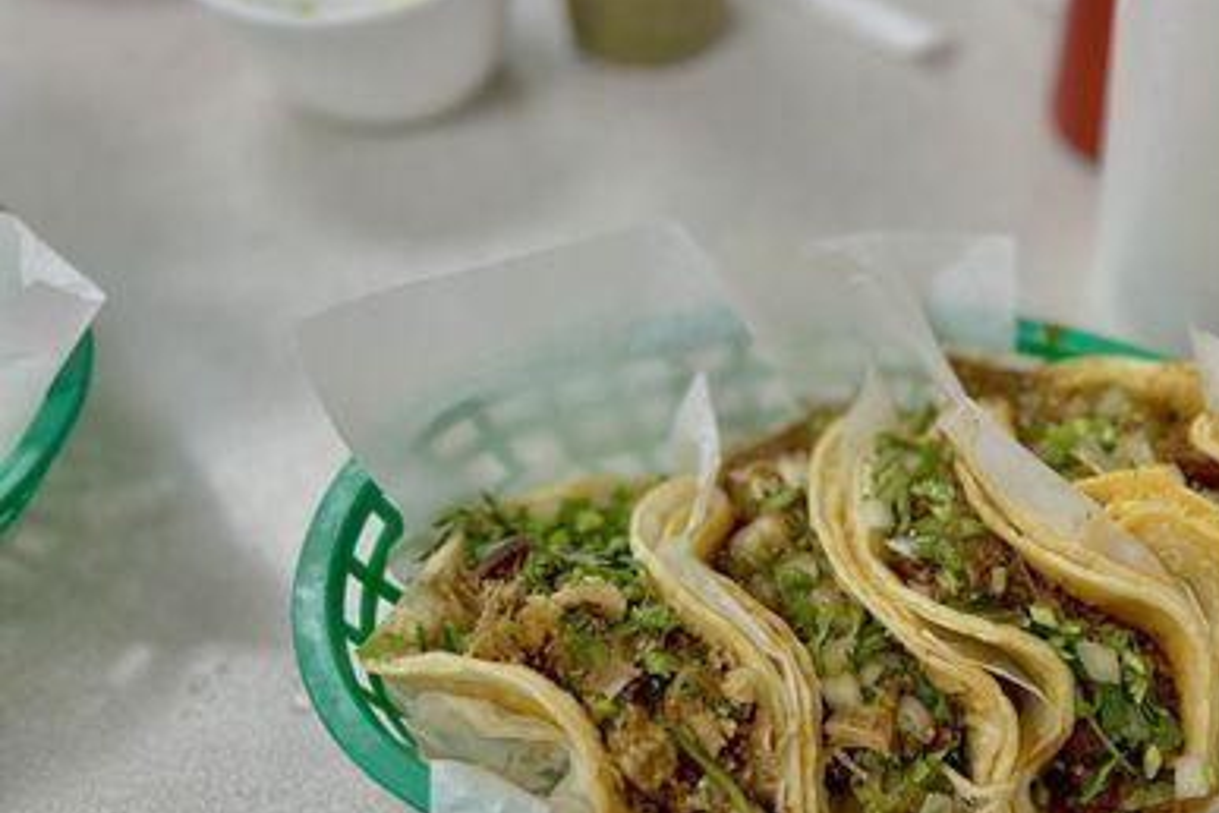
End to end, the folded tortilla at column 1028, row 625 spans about 10.8 cm.
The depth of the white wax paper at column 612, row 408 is 52.7 cm.
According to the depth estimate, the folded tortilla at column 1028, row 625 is 47.0 cm from the camera.
